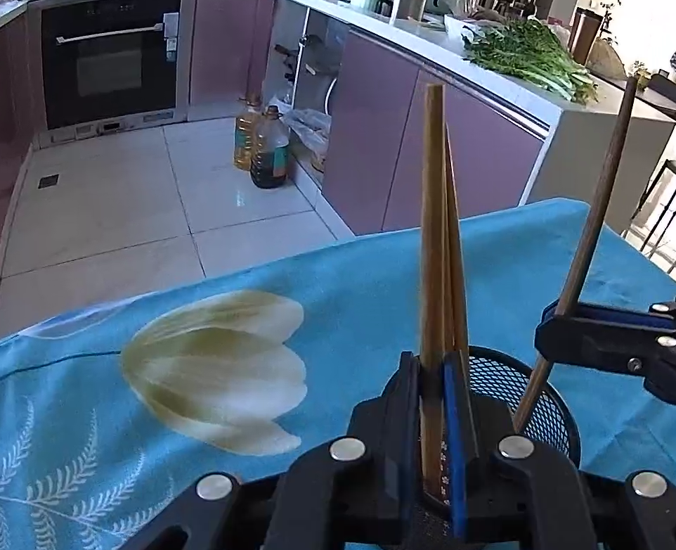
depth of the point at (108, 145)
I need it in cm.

192.6 centimeters

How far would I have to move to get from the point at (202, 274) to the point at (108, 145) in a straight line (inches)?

44.0 inches

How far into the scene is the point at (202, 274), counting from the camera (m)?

1.389 meters

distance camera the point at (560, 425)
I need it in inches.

6.5 inches

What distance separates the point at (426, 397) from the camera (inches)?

4.4 inches

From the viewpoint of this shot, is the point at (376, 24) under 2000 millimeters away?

yes

